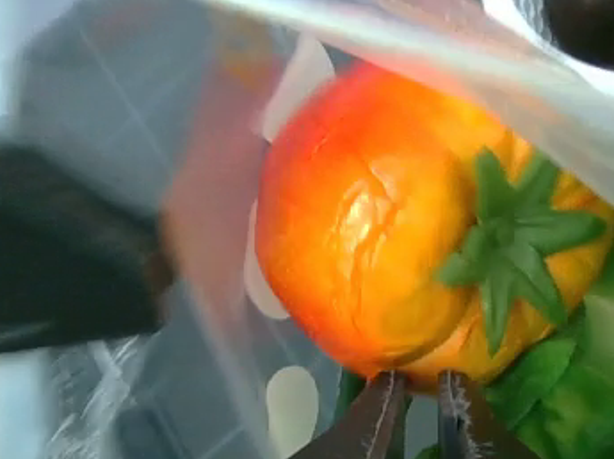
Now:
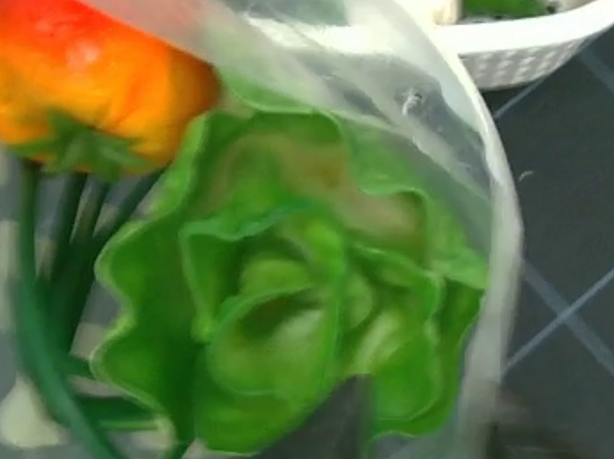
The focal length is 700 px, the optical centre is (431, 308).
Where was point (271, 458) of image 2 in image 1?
on the gripper
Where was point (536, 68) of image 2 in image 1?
out of view
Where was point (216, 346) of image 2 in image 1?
out of view
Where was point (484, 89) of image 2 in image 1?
out of view
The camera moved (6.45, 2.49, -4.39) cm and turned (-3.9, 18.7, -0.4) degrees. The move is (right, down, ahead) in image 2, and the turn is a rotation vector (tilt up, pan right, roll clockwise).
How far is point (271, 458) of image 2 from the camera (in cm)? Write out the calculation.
Match in image 1: it moves with the camera, so can't triangulate
Depth ≈ 9.7 cm
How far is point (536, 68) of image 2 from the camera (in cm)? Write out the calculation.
Match in image 1: out of view, so can't triangulate
Depth ≈ 34.7 cm
